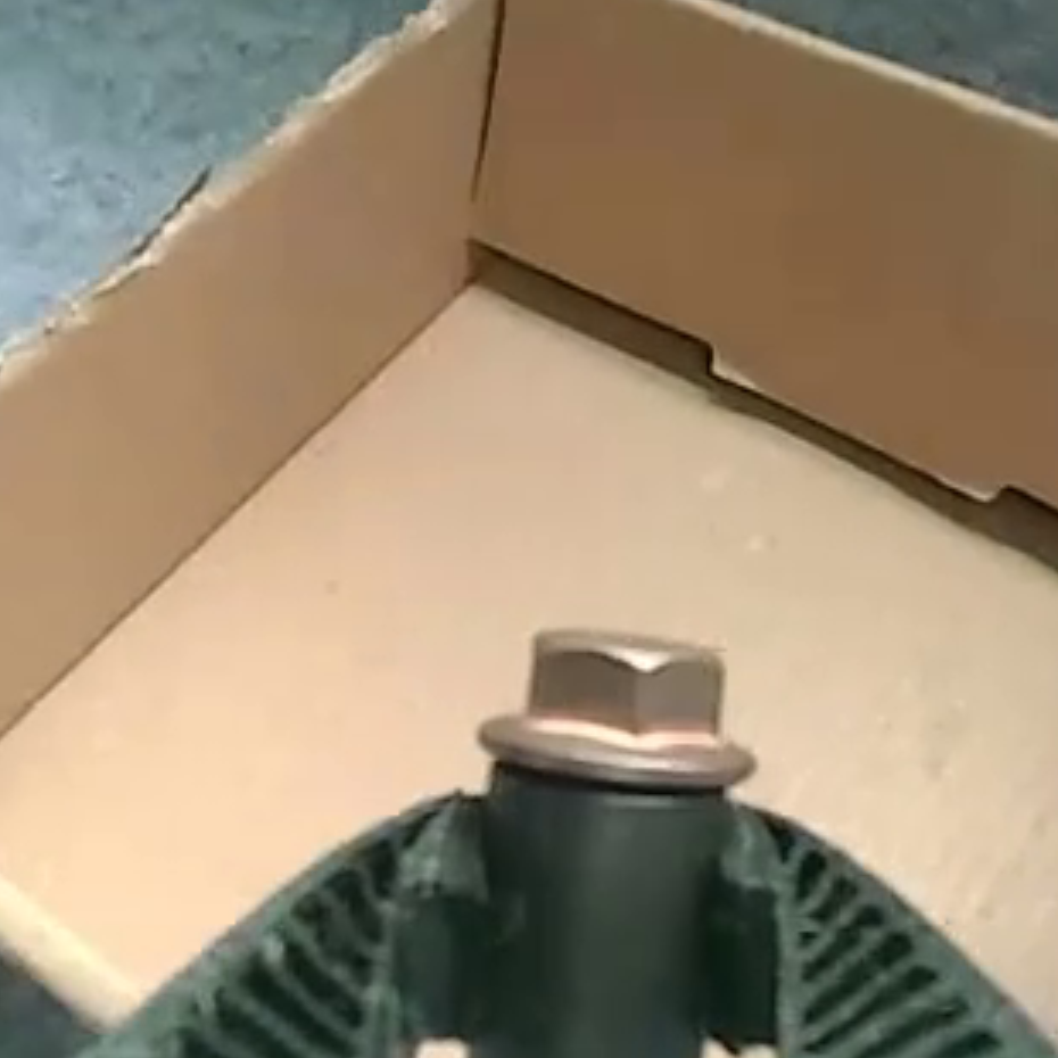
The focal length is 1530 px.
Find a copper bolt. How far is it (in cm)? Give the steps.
Location: (622, 704)
Endpoints: (613, 783), (631, 637)
Size in the image = sqrt((631 - 613)^2 + (783 - 637)^2) = 147 px
True size: about 1.1 cm
Depth = focal length * true size / size in the image = 1530 * 1.1 / 147 = 11.4 cm
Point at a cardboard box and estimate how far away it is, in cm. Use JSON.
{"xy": [1052, 459], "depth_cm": 21.4}
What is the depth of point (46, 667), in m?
0.214
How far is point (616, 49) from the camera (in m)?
0.224
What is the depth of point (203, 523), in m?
0.229
